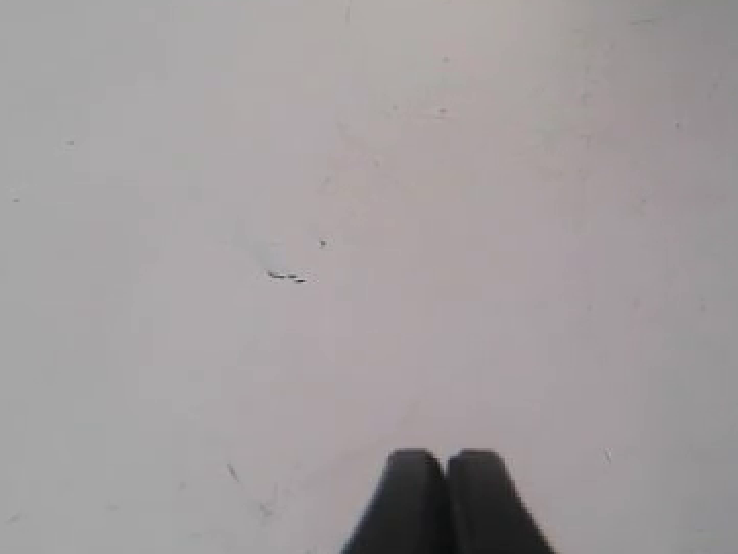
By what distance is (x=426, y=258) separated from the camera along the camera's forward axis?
0.999ft

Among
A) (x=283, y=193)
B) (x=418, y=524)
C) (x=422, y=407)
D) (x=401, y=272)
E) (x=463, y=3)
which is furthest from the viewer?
(x=463, y=3)

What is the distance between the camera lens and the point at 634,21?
1.167 feet

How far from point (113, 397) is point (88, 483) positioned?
0.028m

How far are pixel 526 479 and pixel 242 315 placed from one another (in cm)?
10.6

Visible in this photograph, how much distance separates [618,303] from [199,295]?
0.425 ft

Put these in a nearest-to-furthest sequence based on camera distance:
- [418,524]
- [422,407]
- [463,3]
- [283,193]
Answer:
[418,524]
[422,407]
[283,193]
[463,3]

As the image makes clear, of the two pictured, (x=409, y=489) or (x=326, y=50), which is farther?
(x=326, y=50)

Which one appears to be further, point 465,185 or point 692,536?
point 465,185

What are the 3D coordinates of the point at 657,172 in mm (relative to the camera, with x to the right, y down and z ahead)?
(89, -32, 304)

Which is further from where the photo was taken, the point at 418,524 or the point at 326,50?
the point at 326,50

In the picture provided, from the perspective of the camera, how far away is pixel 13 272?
0.350 metres

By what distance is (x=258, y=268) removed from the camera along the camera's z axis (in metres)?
0.321

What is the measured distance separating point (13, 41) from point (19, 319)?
0.575ft

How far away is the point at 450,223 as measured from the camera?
0.312 metres

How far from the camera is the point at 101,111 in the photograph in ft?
1.319

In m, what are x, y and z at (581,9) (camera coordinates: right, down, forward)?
(0.079, -0.099, 0.368)

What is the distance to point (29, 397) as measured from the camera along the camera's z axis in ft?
1.011

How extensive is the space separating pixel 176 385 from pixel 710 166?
17.2 cm

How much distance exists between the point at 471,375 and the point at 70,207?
0.172 meters

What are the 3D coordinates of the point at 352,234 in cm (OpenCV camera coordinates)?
(-0.5, -1.4, 32.0)

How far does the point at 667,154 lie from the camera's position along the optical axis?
30.8cm

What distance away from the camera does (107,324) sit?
32.1cm
